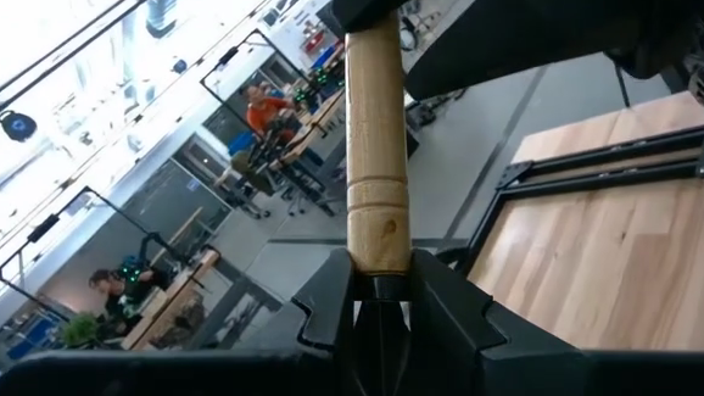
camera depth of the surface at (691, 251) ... 43 centimeters
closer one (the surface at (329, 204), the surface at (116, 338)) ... The surface at (116, 338)
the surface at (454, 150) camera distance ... 290 centimeters
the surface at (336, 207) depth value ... 371 centimeters
